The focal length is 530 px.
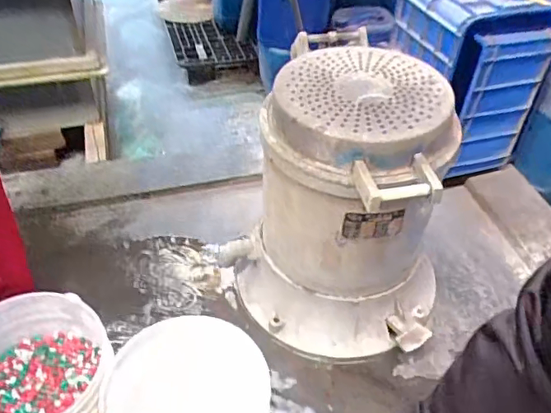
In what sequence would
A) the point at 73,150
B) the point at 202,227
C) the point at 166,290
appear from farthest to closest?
the point at 73,150 → the point at 202,227 → the point at 166,290

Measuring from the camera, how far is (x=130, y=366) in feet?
3.39

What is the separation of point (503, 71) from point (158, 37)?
158.2 centimetres

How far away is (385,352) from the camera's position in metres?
1.45

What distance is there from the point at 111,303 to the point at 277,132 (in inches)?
31.16

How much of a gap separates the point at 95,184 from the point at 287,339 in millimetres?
905

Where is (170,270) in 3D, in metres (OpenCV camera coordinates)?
(-0.317, 0.194, 1.597)

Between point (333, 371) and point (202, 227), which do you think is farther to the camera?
point (202, 227)

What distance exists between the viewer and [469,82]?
1.67 m

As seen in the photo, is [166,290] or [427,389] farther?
[166,290]

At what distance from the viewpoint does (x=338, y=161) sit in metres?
1.11

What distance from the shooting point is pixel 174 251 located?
5.692 ft

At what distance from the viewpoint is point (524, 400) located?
13.86 inches

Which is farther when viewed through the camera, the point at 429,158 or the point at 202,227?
the point at 202,227

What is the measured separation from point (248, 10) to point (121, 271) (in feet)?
4.44

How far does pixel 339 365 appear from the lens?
4.687ft

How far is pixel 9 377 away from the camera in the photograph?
1.15 m

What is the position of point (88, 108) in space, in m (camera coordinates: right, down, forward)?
(-0.719, -0.378, 2.024)

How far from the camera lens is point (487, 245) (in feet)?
5.96

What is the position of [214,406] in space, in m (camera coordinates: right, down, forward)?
(-0.120, 0.395, 1.037)

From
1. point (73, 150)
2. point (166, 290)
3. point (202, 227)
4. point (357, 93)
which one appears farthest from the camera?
point (73, 150)

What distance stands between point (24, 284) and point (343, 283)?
2.706ft

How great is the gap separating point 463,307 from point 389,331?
0.29m
